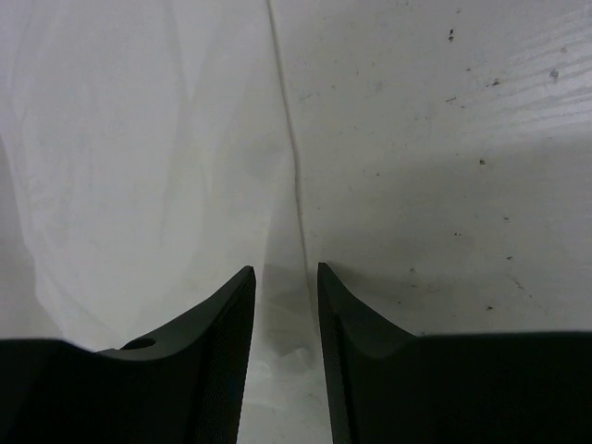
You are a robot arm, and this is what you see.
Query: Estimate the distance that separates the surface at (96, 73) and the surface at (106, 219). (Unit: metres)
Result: 0.096 m
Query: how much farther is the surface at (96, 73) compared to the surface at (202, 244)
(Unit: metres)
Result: 0.036 m
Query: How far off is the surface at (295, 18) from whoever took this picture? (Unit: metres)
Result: 0.141 m
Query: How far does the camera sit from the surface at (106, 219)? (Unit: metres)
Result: 0.253 m
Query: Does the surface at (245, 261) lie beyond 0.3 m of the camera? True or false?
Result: false
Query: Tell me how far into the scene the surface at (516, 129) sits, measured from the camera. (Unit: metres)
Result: 0.105 m
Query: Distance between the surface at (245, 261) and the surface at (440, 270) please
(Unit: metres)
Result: 0.092 m
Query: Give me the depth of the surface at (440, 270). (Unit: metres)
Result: 0.124 m
